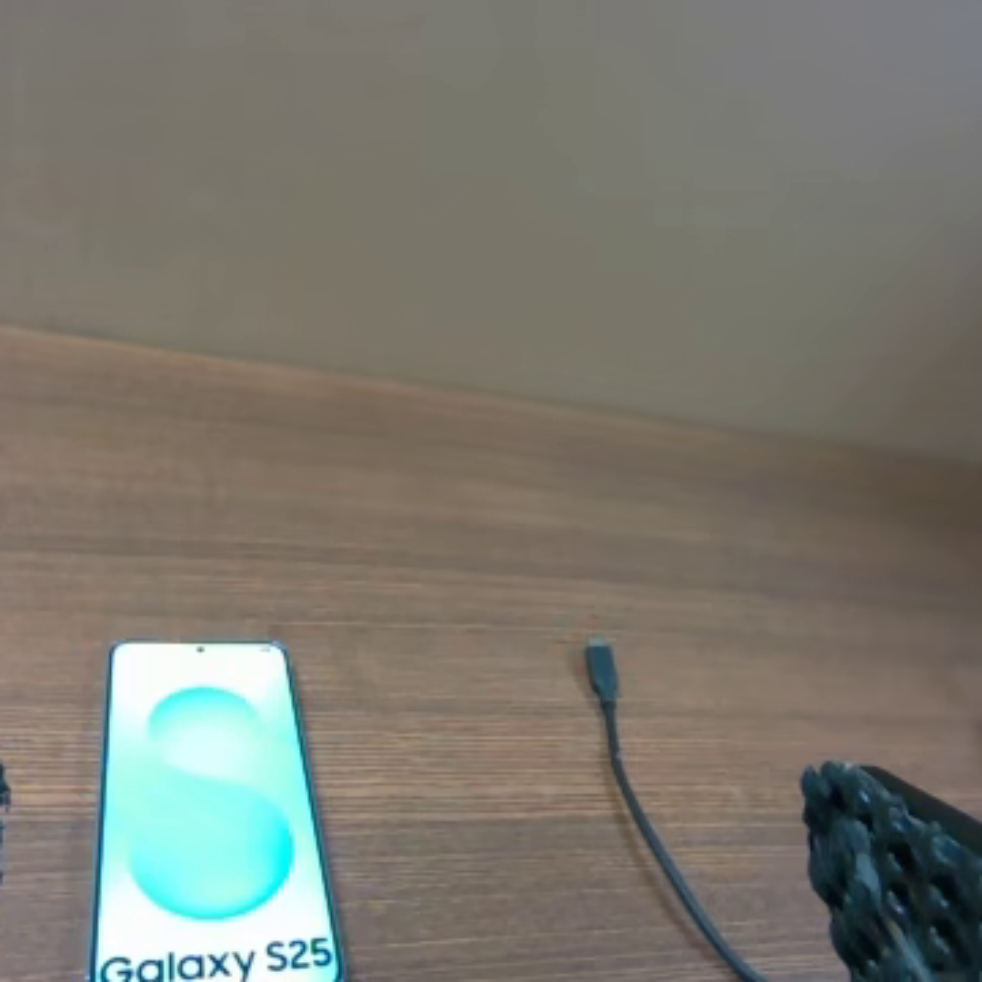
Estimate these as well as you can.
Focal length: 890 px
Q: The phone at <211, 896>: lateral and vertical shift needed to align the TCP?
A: 6.2 centimeters to the left, then 14.9 centimeters down.
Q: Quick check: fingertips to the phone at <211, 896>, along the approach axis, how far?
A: 11.0 centimeters.
